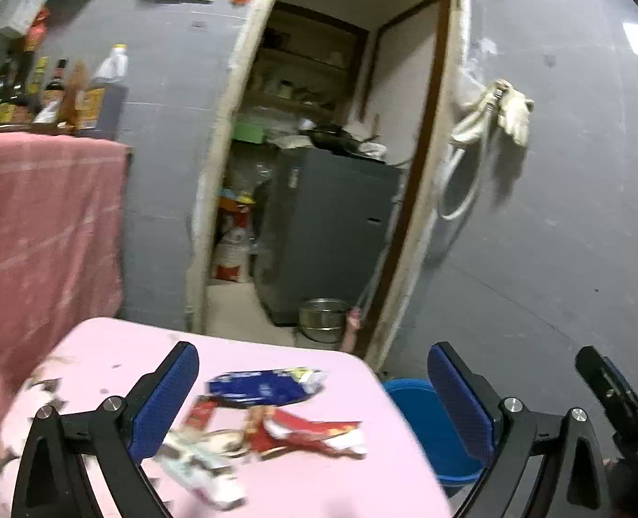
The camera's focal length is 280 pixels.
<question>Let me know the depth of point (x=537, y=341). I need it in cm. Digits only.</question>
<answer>56.7</answer>
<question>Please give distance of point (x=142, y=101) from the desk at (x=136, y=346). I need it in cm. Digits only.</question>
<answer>61.1</answer>
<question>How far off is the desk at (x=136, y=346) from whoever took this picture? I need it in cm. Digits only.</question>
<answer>29.7</answer>
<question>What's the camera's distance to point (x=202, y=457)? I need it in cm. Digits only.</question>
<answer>18.7</answer>
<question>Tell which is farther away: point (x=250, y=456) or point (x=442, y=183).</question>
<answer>point (x=442, y=183)</answer>
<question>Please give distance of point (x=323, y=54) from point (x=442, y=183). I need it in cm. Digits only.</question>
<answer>167.8</answer>
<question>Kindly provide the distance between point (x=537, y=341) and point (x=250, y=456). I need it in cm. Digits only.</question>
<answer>75.8</answer>
